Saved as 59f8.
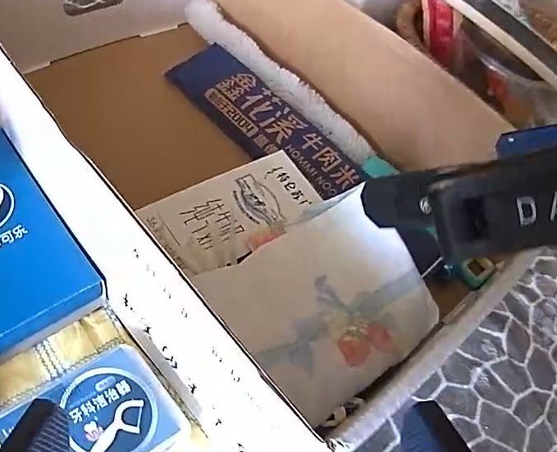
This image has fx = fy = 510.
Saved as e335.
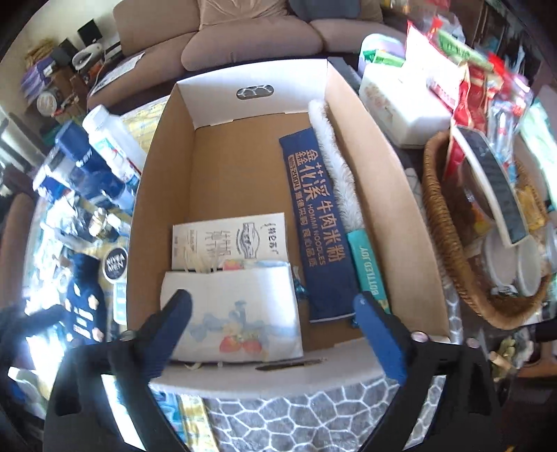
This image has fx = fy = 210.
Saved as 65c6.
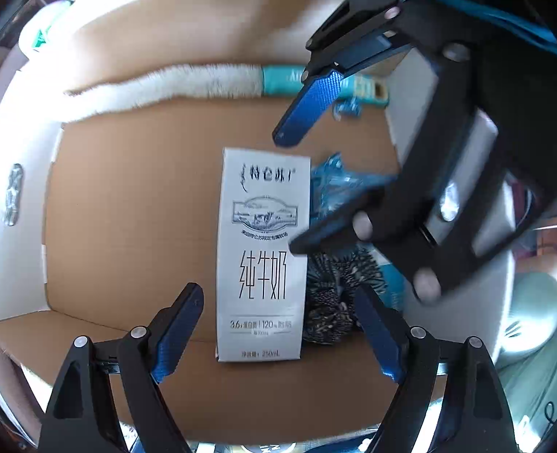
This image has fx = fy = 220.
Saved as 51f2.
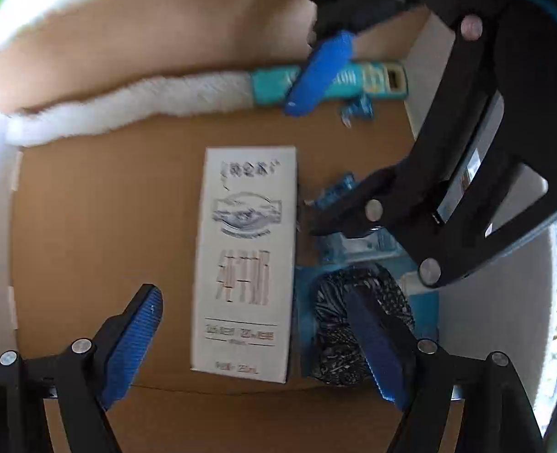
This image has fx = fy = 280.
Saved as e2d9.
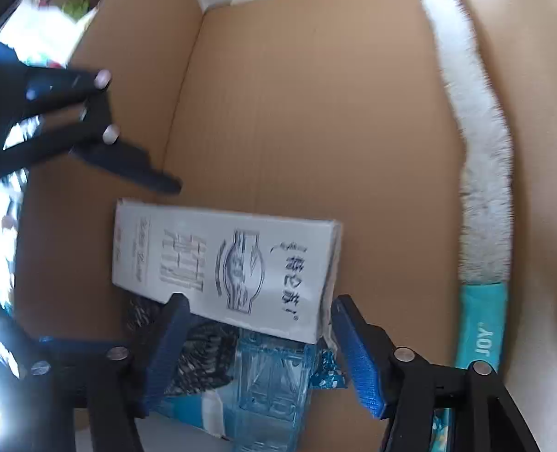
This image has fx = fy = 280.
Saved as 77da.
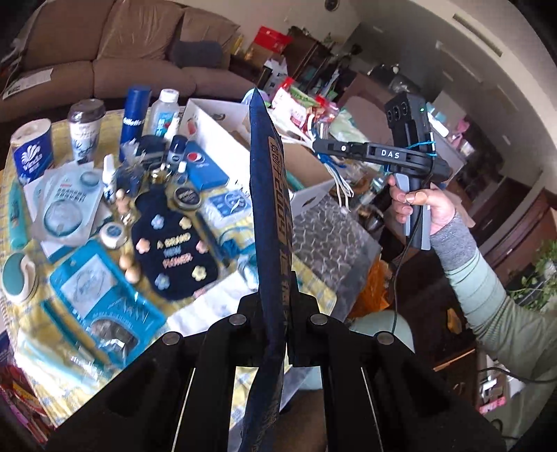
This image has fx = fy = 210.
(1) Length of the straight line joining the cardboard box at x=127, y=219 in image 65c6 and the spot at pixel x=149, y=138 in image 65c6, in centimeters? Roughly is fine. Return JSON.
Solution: {"result_cm": 9}
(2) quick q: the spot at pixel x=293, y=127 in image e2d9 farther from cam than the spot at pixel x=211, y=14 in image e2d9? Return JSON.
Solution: {"result": false}
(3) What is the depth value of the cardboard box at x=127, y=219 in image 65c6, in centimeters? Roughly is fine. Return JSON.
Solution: {"result_cm": 20}
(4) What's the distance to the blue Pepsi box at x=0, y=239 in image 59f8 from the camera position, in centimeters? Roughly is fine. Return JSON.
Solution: {"result_cm": 26}
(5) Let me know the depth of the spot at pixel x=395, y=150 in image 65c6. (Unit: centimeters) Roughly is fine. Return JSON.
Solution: {"result_cm": 23}
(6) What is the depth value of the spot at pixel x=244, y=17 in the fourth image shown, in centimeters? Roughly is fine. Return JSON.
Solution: {"result_cm": 14}
